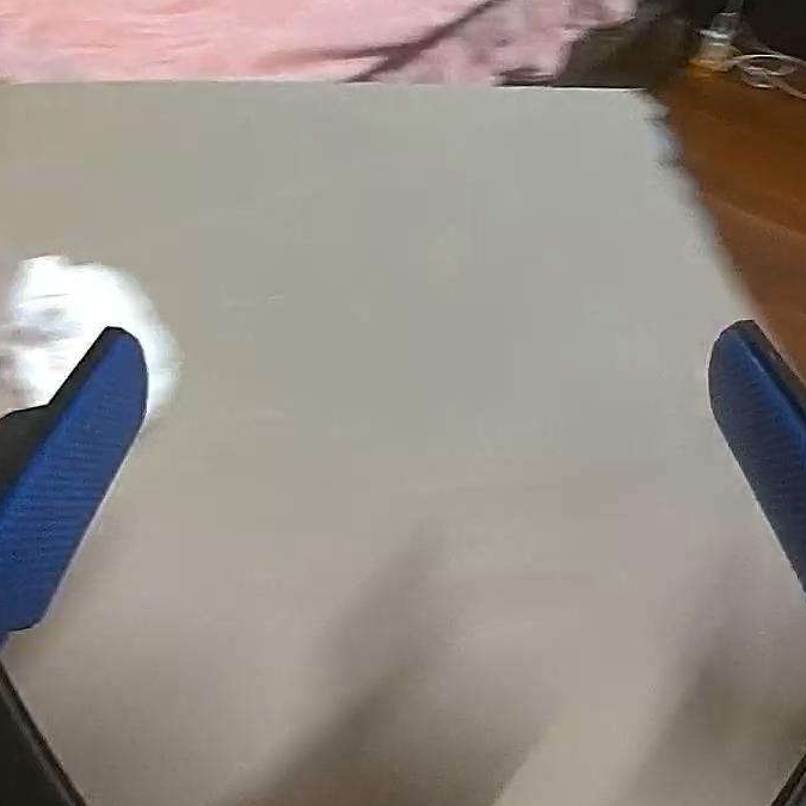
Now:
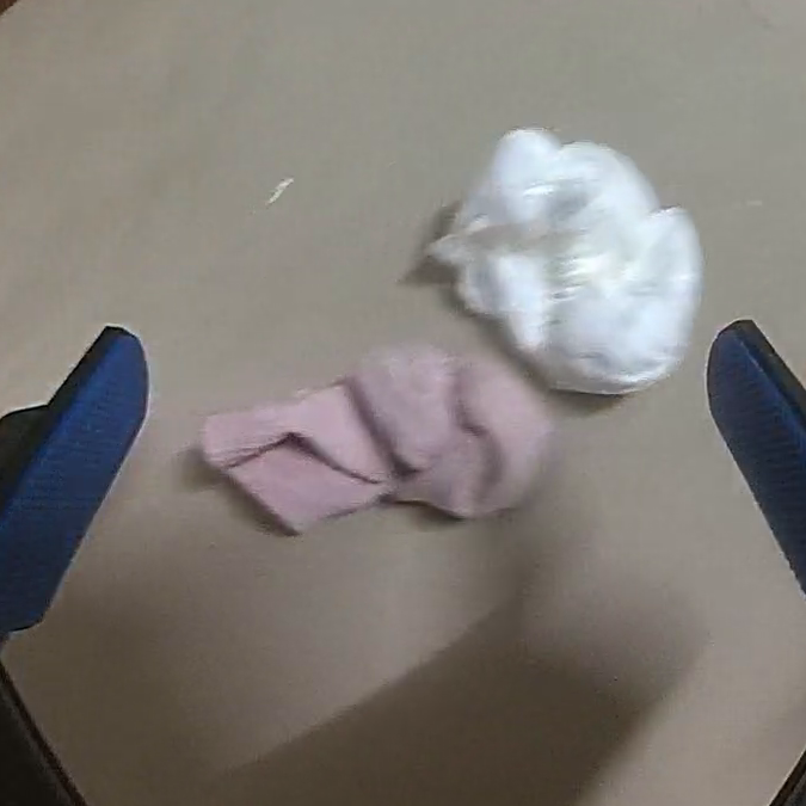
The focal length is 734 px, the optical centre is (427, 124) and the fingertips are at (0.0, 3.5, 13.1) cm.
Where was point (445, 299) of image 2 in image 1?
[0, 378]
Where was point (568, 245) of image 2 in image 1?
[55, 340]
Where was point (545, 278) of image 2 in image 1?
[47, 363]
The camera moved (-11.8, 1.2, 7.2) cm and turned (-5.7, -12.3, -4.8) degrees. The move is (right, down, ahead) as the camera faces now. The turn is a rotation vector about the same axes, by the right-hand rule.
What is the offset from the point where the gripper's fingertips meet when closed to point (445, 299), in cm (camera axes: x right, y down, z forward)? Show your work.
In image 1: (0, 378)
Lens distortion: too large to triangulate
Depth ≈ 20.6 cm
Right of the camera = (x - centre x) * depth / focal length = (445 - 427) * 20.6 / 734 = 0.5 cm
Down from the camera = (y - centre y) * depth / focal length = (299 - 124) * 20.6 / 734 = 4.9 cm
Offset = (right, down, depth) - fingertips = (0.5, 4.9, 20.6) - (0.0, 3.5, 13.1) = (0.5, 1.4, 7.5) cm
Between the fingers? no
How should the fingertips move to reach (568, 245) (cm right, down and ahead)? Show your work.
In image 1: (55, 340)
Lens distortion: too large to triangulate
Depth ≈ 17.9 cm
Right of the camera = (x - centre x) * depth / focal length = (568 - 427) * 17.9 / 734 = 3.4 cm
Down from the camera = (y - centre y) * depth / focal length = (245 - 124) * 17.9 / 734 = 3.0 cm
Offset = (right, down, depth) - fingertips = (3.4, 3.0, 17.9) - (0.0, 3.5, 13.1) = (3.4, -0.5, 4.8) cm
Between the fingers? no
